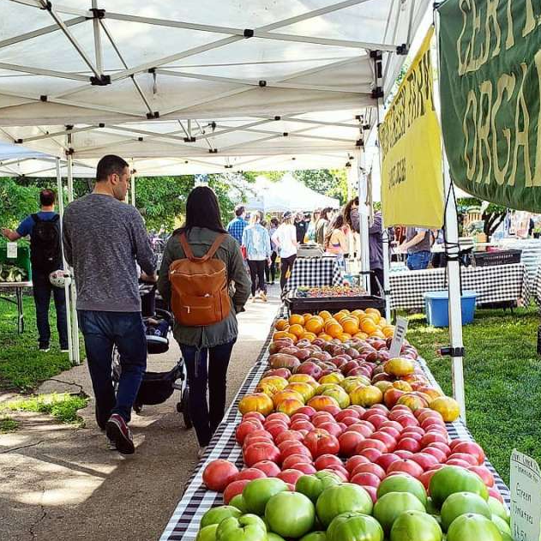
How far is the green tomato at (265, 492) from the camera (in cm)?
226.4
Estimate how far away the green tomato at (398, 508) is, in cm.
207.6
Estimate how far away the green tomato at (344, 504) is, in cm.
212.1
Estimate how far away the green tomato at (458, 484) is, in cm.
224.2
